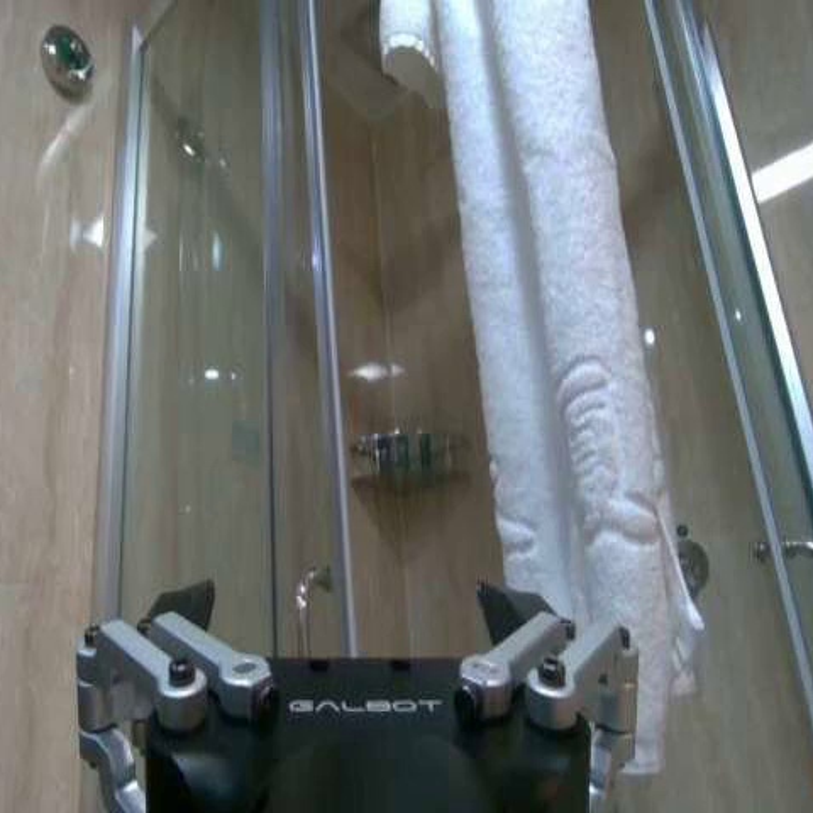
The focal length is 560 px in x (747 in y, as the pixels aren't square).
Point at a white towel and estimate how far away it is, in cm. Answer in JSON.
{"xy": [581, 508], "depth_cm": 40.4}
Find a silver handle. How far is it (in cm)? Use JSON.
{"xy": [319, 576], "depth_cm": 58.9}
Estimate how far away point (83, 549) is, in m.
0.84
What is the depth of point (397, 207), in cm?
162.7
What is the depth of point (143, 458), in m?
0.85
